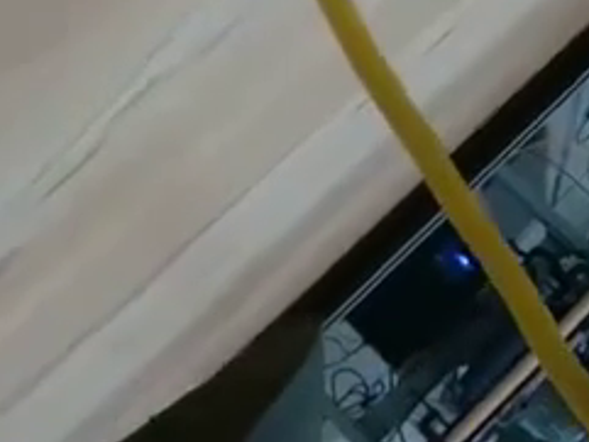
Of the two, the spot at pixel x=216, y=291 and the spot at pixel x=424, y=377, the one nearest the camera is the spot at pixel x=216, y=291.
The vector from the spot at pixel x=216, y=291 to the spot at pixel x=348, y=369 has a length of 2.4m.
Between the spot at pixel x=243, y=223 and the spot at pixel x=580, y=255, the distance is 2.3m.
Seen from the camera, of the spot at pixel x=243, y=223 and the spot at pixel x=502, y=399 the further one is the spot at pixel x=502, y=399.
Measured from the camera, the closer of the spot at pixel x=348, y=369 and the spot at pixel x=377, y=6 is the spot at pixel x=377, y=6.
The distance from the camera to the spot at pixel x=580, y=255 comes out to 2.5m.
